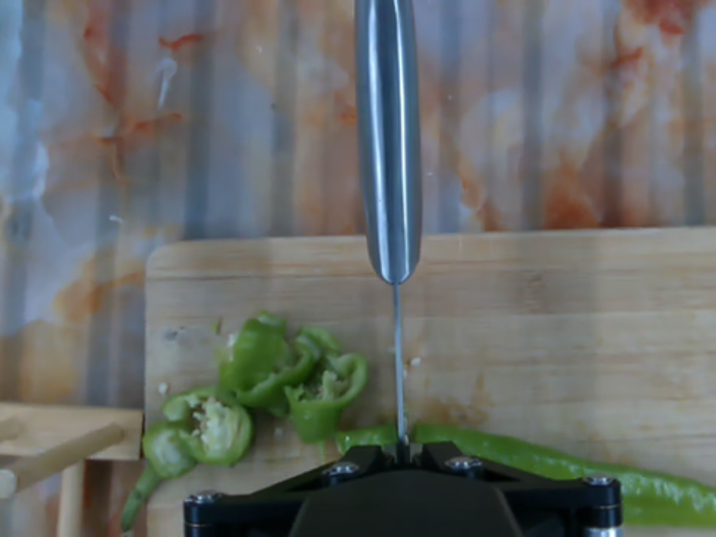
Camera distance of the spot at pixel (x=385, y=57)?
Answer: 15.2 cm
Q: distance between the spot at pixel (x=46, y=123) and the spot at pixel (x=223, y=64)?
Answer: 8.7 cm
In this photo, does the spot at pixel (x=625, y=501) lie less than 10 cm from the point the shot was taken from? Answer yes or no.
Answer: no
